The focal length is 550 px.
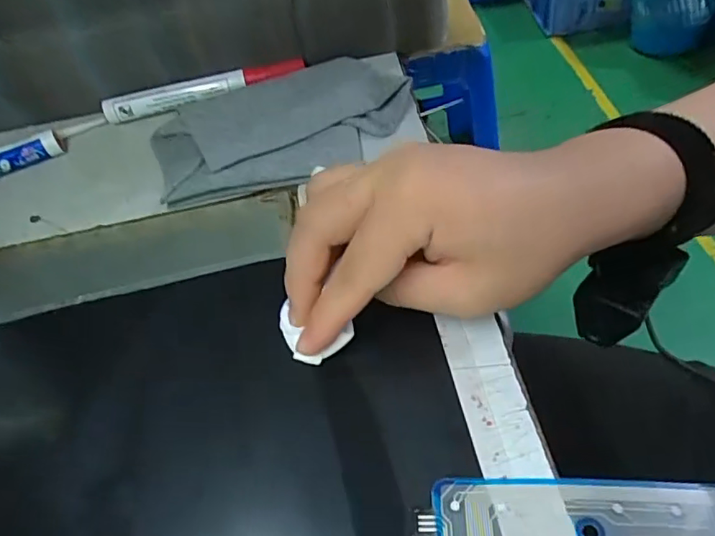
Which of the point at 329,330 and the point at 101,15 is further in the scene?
the point at 101,15

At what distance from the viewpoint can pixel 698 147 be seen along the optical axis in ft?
0.787

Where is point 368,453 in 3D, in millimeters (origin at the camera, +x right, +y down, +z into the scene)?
(4, 71, 210)

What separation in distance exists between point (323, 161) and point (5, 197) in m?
0.218

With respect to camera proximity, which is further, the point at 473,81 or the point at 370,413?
the point at 473,81

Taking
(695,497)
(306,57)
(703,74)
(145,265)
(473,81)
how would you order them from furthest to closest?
(703,74) → (473,81) → (306,57) → (145,265) → (695,497)

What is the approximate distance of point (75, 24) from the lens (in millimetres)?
344

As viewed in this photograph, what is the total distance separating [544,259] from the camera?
21.4 centimetres

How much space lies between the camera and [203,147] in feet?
1.079

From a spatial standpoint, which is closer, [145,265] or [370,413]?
[370,413]

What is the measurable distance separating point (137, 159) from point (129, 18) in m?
0.087

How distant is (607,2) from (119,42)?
84.79 inches

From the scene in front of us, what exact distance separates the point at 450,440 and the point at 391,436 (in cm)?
2.3

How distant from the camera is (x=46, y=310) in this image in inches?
11.06

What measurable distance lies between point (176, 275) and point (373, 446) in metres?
0.135

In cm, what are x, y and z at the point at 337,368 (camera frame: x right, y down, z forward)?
(-0.8, 4.3, 23.1)

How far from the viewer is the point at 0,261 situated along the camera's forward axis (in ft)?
1.024

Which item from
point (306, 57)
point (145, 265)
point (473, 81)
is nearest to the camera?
point (145, 265)

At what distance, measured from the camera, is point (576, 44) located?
1.772 m

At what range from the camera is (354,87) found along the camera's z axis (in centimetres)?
34.5

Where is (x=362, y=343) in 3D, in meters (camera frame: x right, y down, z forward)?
(0.002, 0.032, 0.233)

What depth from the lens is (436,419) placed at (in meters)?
0.210

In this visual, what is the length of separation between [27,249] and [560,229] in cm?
29.1
